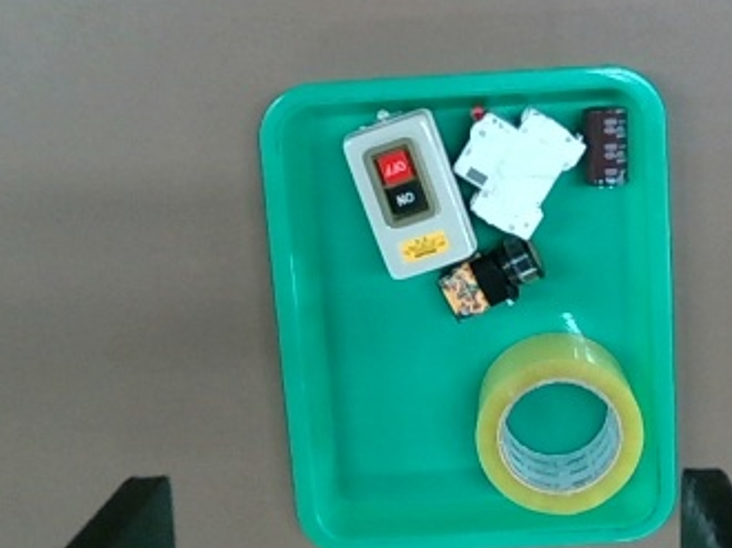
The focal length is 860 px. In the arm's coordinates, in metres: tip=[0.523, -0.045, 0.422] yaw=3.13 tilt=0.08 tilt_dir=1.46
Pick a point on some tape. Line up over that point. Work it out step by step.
Tape: pixel (551, 482)
Going straight down, the gripper lands at: (475, 159)
Error right in the image ≈ 0.048 m
Error up in the image ≈ -0.221 m
Image right, in the arm's axes = (cos(yaw), sin(yaw)) = (cos(3.13), sin(3.13)) = (-1.000, 0.012)
Image up, in the arm's axes = (-sin(yaw), cos(yaw)) = (-0.012, -1.000)
Move = error right × image right + error up × image up = 0.048 × (-1.000, 0.012) + (-0.221) × (-0.012, -1.000) = (-0.045, 0.222) m
Goal = tip + move = (0.523, -0.045) + (-0.045, 0.222) = (0.478, 0.177) m
Distance to move = √((-0.045)² + 0.222²) = 0.227 m
Lined up already (within 0.02 m)? 0.227 ≥ 0.02, so no
